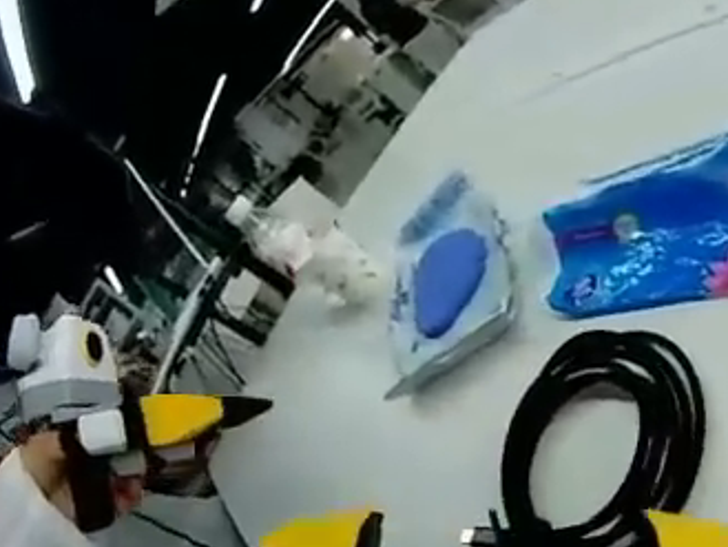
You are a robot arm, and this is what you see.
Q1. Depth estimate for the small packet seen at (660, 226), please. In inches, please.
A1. The depth of the small packet seen at (660, 226) is 8.1 in.

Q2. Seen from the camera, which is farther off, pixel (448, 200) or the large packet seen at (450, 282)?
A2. Comparing pixel (448, 200) with the large packet seen at (450, 282), the object at greater depth is pixel (448, 200).

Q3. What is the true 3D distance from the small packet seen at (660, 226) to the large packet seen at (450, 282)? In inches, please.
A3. The vector from the small packet seen at (660, 226) to the large packet seen at (450, 282) has a length of 6.9 in.

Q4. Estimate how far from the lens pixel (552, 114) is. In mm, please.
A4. The distance between the lens and pixel (552, 114) is 415 mm.

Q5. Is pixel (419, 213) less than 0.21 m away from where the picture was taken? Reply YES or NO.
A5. NO.

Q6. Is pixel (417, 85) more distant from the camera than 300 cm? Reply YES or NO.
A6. YES.

